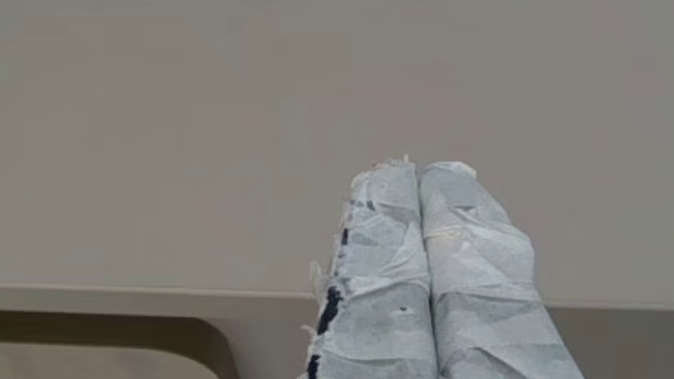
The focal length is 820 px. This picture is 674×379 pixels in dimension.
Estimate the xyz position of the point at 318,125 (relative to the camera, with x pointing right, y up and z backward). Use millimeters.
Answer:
(-7, 23, -301)

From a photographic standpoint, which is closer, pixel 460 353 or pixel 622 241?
pixel 460 353

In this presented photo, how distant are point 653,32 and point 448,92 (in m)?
0.086

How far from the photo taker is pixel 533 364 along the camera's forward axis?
3.73 inches

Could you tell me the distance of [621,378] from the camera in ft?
0.884

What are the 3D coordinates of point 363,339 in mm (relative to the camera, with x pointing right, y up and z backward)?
(3, -18, -99)

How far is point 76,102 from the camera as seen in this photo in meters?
0.315

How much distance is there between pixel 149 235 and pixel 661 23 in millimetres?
212

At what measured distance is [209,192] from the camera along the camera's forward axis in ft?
0.934

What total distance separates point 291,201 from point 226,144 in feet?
0.119

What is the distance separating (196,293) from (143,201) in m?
0.043

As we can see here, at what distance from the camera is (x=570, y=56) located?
0.316m

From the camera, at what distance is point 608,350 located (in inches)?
10.22

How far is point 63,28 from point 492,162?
7.24 inches

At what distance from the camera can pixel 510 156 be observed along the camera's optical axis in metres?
0.287

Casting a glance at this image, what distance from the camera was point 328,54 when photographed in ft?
1.062

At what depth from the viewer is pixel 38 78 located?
0.324 metres

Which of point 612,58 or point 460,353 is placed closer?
point 460,353

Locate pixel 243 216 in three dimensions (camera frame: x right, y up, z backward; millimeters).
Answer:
(-31, -10, -278)

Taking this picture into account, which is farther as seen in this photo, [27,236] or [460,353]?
[27,236]

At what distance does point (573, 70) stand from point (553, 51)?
0.012 m
